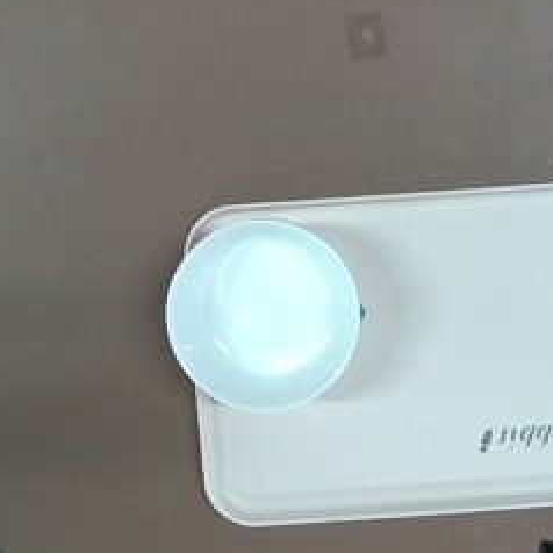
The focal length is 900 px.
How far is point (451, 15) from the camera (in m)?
0.59
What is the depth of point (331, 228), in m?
0.60
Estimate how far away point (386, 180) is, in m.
0.60
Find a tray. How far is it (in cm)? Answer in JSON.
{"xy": [493, 391], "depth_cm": 61.1}
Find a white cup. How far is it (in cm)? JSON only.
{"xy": [261, 303], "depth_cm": 59.2}
